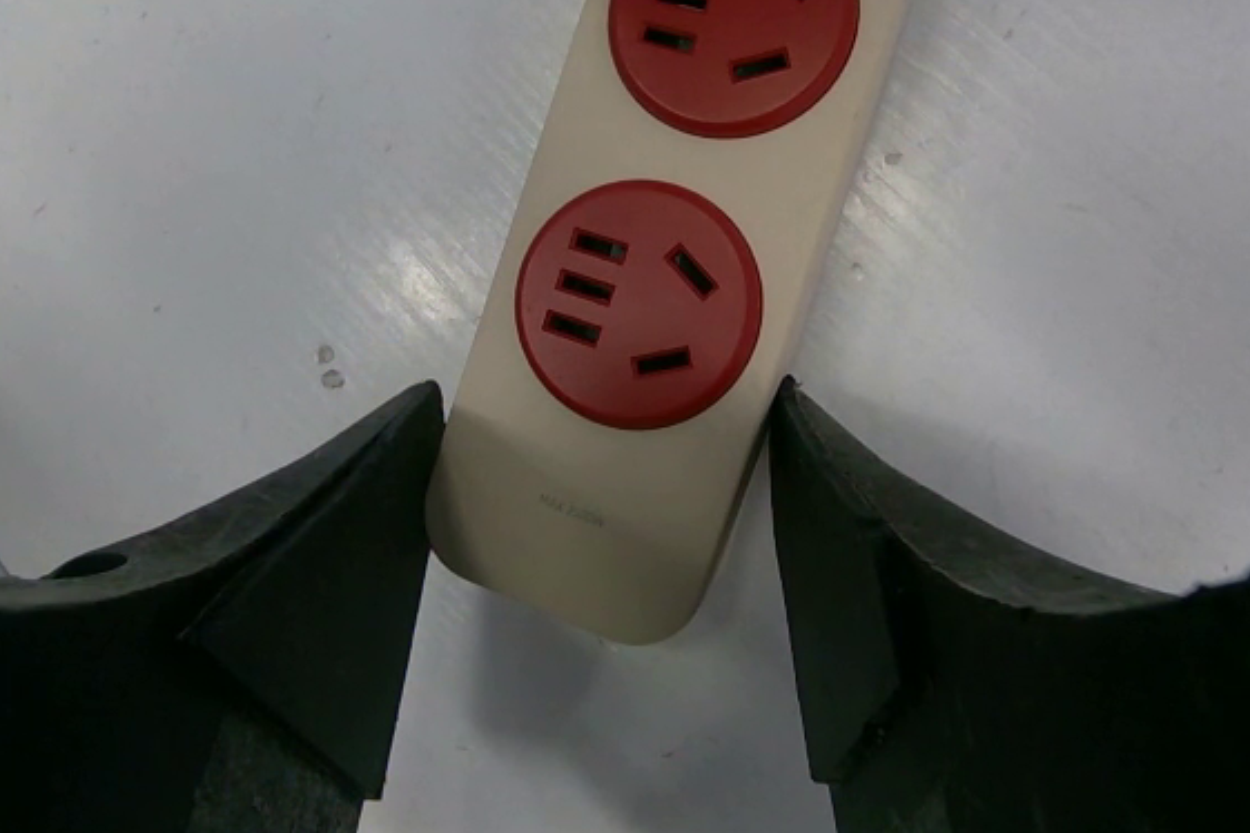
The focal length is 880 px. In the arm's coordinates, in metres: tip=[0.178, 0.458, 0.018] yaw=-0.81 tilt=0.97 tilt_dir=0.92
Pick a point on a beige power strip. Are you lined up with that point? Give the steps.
Beige power strip: at (580, 517)
Spot straight below the gripper: (604, 411)
Error right in the image ≈ 0.002 m
Error up in the image ≈ -0.015 m
Image right, in the arm's axes = (cos(yaw), sin(yaw)) = (cos(-0.81), sin(-0.81)) = (0.689, -0.724)
Image up, in the arm's axes = (-sin(yaw), cos(yaw)) = (0.724, 0.689)
Move = error right × image right + error up × image up = 0.002 × (0.689, -0.724) + (-0.015) × (0.724, 0.689) = (-0.009, -0.012) m
Target = tip + move = (0.178, 0.458) + (-0.009, -0.012) = (0.169, 0.446) m
Distance to move = √((-0.009)² + (-0.012)²) = 0.015 m
Lined up (within 0.02 m)? 0.015 < 0.02, so yes
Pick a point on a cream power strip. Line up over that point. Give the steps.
Cream power strip: at (738, 30)
Spot straight below the gripper: (604, 411)
Error right in the image ≈ 0.026 m
Error up in the image ≈ 0.055 m
Image right, in the arm's axes = (cos(yaw), sin(yaw)) = (cos(-0.81), sin(-0.81)) = (0.689, -0.724)
Image up, in the arm's axes = (-sin(yaw), cos(yaw)) = (0.724, 0.689)
Move = error right × image right + error up × image up = 0.026 × (0.689, -0.724) + 0.055 × (0.724, 0.689) = (0.058, 0.019) m
Target = tip + move = (0.178, 0.458) + (0.058, 0.019) = (0.236, 0.477) m
Distance to move = √(0.058² + 0.019²) = 0.061 m
Lined up already (within 0.02 m)? 0.061 ≥ 0.02, so no
